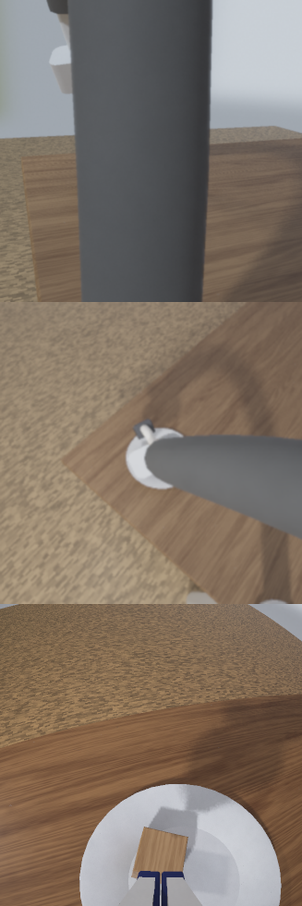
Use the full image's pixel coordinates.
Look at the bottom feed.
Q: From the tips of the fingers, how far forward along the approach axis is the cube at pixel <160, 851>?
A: around 5.3 cm
